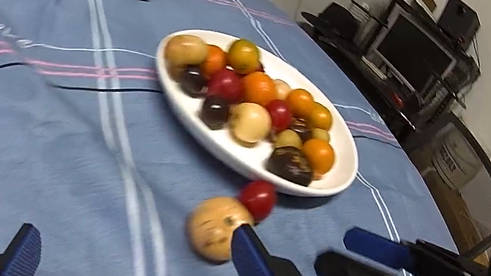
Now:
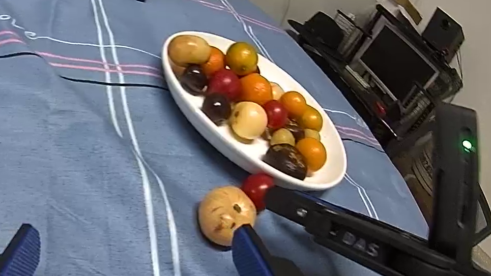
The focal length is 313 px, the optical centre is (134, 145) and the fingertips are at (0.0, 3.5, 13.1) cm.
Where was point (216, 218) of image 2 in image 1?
[205, 233]
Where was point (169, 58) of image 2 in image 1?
[165, 60]
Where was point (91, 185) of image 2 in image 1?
[76, 198]
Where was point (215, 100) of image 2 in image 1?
[214, 102]
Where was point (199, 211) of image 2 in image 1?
[188, 224]
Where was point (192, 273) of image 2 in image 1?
out of view
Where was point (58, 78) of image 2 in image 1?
[47, 88]
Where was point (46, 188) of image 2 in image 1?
[29, 203]
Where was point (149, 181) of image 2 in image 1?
[138, 193]
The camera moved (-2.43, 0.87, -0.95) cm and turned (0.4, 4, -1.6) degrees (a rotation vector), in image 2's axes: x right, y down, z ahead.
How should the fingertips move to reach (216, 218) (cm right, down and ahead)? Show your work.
Match in image 1: (205, 233)
Lens distortion: small
Without the rotation = (205, 233) rotated by (-0.4, -4, 1.6) degrees = (180, 236)
Disparity in x = 180 - 216 = -36 px
Pixels from centre = 180 - 134 = 46 px
Depth = (focal length * move right - pixels from centre * move ahead) / disparity = (313 * (-2.43) - 46 * (-0.95)) / (-36) = (-760.59 - (-43.7)) / (-36) = -716.89 / (-36) = 19.9 cm
Right of the camera: about 5.5 cm
Down from the camera: about 4.9 cm
From the fingertips = (right, down, depth) - fingertips = (5.5, 4.9, 19.9) - (0.0, 3.5, 13.1) = (5.5, 1.4, 6.8) cm
Would closing now pinch that exact spot? no
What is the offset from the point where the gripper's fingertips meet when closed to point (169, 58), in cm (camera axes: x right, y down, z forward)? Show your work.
Match in image 1: (165, 60)
Lens distortion: small
Without the rotation = (165, 60) rotated by (-0.4, -4, 1.6) degrees = (145, 63)
Disparity in x = 145 - 169 = -24 px
Pixels from centre = 145 - 134 = 11 px
Depth = (focal length * move right - pixels from centre * move ahead) / disparity = (313 * (-2.43) - 11 * (-0.95)) / (-24) = (-760.59 - (-10.45)) / (-24) = -750.14 / (-24) = 31.3 cm
Right of the camera: about 3.7 cm
Down from the camera: about -9.0 cm
From the fingertips = (right, down, depth) - fingertips = (3.7, -9.0, 31.3) - (0.0, 3.5, 13.1) = (3.7, -12.5, 18.2) cm
Would closing now pinch that exact spot? no
